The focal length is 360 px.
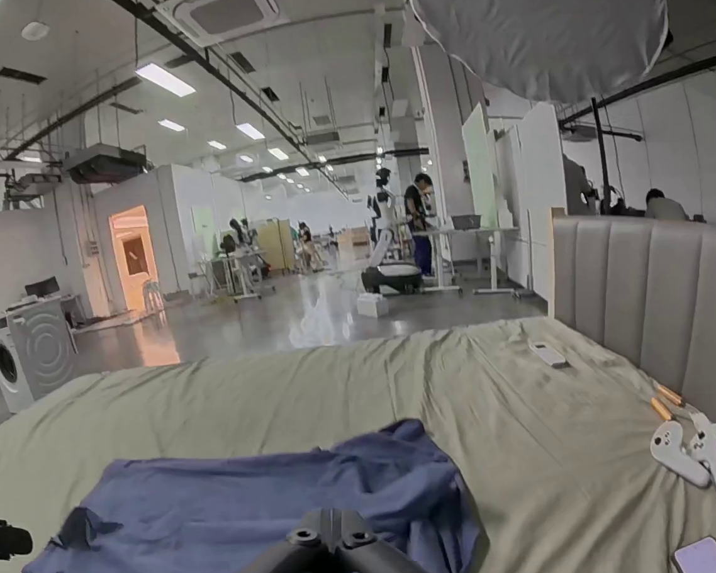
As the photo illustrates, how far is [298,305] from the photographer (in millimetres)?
4550

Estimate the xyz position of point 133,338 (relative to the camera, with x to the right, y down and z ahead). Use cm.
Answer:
(-317.1, 60.9, 435.1)

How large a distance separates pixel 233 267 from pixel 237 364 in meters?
5.877

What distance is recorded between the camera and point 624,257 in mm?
731

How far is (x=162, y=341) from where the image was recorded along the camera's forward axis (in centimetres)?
391.5

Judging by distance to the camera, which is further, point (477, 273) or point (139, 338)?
point (477, 273)

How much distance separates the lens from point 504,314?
2.987 meters

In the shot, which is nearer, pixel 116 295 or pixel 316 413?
pixel 316 413

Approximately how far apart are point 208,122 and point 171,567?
845.3 centimetres

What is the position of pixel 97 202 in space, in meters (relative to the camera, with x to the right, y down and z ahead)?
(-5.695, -2.178, 6.548)

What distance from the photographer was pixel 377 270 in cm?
427.9

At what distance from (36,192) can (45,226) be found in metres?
0.808

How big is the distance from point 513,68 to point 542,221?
220.9 centimetres

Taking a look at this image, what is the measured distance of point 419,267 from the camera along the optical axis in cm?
434.2

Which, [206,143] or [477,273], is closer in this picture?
[477,273]

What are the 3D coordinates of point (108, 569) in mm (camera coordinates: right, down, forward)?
(-338, 363, 289)

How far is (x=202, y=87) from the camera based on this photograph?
20.359 feet

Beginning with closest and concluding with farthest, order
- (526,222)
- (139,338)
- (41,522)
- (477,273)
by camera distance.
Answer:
(41,522) → (526,222) → (139,338) → (477,273)

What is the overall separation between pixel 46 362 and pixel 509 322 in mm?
3099

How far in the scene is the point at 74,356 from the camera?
2.346 meters

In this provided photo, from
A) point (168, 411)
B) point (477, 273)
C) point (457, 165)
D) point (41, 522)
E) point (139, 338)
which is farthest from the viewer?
point (457, 165)

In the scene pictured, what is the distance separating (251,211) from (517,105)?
5.803 metres

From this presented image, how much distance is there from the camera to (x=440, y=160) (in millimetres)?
5841
